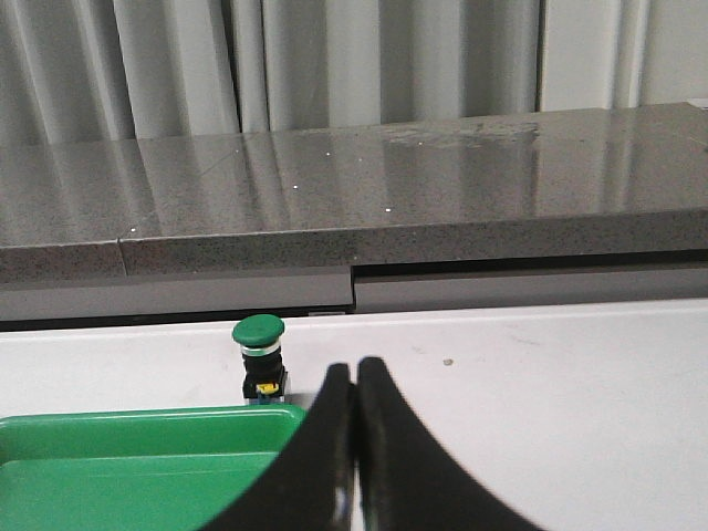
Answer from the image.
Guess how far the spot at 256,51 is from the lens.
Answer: 107.4 cm.
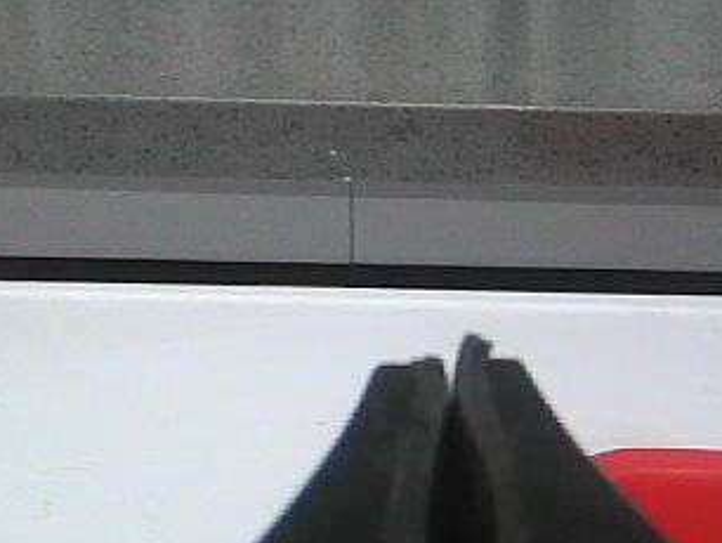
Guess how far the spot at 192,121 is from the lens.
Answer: 54.4 cm.
